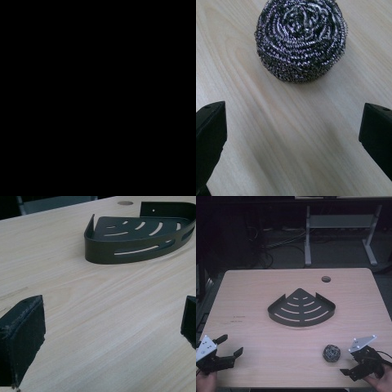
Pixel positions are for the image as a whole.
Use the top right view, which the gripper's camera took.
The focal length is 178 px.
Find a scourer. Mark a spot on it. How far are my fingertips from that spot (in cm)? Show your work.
Where the fingertips would meet: pixel (289, 108), depth ≈ 11.2 cm
Scourer: pixel (300, 38), depth ≈ 10.3 cm
Forward = object depth - fingertip depth = 10.3 - 11.2 = -0.9 cm
Right of the fingertips ≈ 0.6 cm
Down from the fingertips ≈ -4.1 cm
Distance = sqrt(forward^2 + right^2 + down^2) = sqrt((-0.9)^2 + 0.6^2 + (-4.1)^2) = 4.2 cm
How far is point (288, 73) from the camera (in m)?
0.115
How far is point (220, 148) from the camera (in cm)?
8.6
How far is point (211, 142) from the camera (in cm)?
7.6
